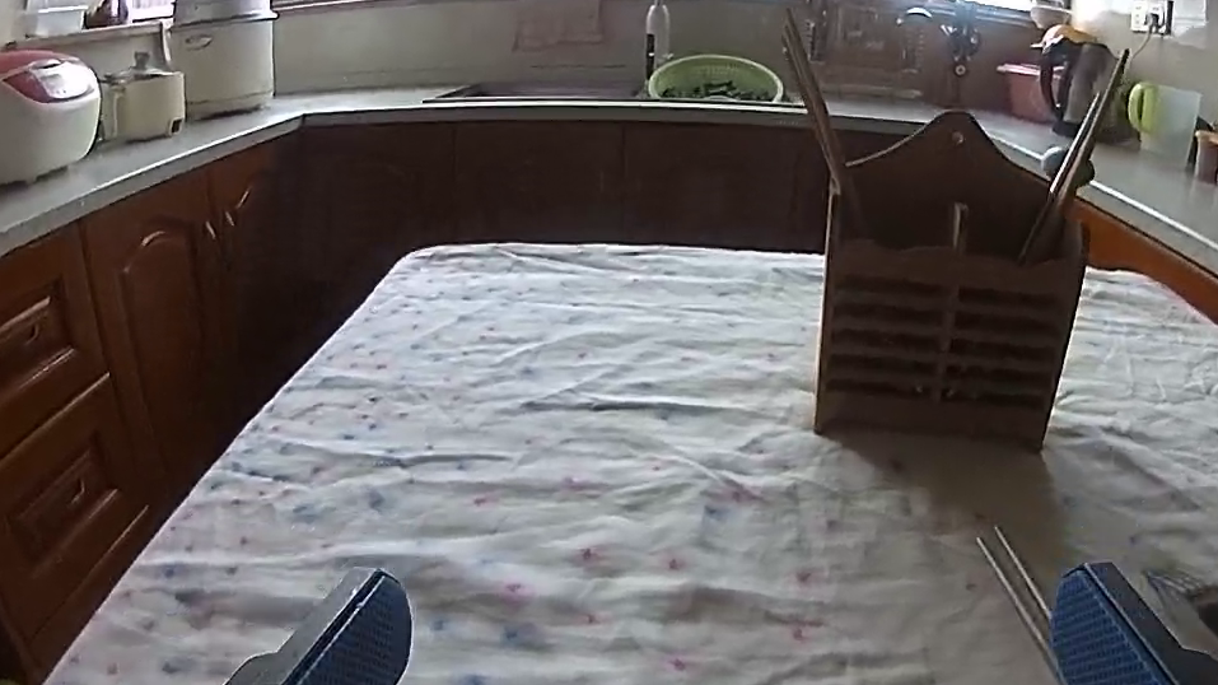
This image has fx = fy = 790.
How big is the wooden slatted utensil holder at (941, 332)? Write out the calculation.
Actual size ≈ 19.1 cm
Opposite edges: (943, 433), (966, 114)
Apparent size = √((966 − 943)² + (433 − 114)²) = 320 px
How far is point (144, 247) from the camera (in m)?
0.975
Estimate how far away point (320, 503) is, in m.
0.350
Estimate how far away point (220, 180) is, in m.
1.187
